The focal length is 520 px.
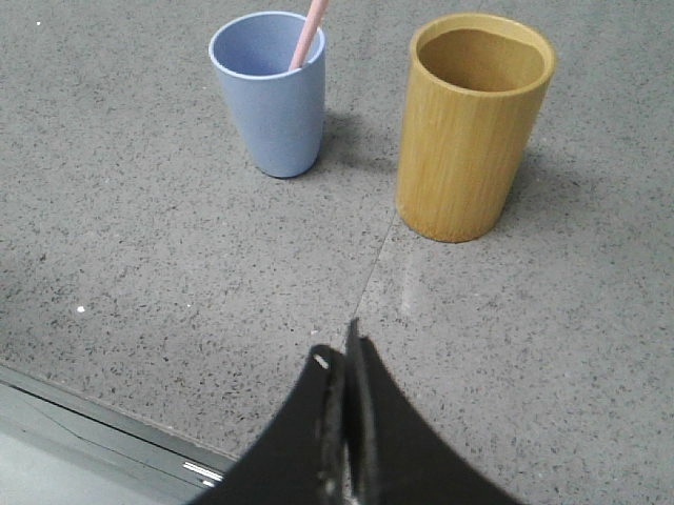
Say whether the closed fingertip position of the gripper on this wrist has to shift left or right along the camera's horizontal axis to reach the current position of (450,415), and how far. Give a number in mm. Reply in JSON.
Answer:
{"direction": "right", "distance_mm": 65}

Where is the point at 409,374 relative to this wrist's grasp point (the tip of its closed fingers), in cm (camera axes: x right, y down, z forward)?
(4.3, 5.0, 20.3)

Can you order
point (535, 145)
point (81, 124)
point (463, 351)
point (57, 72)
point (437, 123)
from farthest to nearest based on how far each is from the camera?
point (57, 72) → point (81, 124) → point (535, 145) → point (463, 351) → point (437, 123)

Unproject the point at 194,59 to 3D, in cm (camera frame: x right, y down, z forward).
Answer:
(-14.1, -18.3, 52.9)

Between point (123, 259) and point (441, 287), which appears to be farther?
point (123, 259)

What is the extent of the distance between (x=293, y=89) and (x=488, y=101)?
0.129 m

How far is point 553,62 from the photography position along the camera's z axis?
29.0cm

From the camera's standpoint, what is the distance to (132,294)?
1.188 feet

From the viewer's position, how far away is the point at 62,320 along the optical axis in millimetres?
352

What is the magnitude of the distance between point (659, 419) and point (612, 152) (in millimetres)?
221

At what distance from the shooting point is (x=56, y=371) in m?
0.330

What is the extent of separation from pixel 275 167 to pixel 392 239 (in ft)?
0.359

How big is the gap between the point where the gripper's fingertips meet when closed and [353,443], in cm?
2.3

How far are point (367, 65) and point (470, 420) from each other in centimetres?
35.0

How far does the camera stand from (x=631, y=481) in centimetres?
27.9

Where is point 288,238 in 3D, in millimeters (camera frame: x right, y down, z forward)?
(-34, -2, 386)

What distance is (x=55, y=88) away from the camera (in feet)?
1.662

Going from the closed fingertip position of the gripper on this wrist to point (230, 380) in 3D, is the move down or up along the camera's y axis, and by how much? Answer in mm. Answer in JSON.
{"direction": "down", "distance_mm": 55}

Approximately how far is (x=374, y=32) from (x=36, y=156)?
0.346 m

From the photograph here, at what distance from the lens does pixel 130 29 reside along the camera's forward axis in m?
0.565

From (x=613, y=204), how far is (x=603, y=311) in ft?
0.320

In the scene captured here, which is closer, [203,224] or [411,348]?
[411,348]

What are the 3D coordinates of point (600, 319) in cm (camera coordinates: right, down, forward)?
(17.2, 5.1, 33.7)

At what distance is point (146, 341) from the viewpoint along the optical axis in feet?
1.115

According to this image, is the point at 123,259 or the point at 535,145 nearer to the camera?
the point at 123,259

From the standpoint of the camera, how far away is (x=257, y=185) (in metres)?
0.420

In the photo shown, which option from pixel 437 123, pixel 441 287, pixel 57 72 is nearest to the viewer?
pixel 437 123
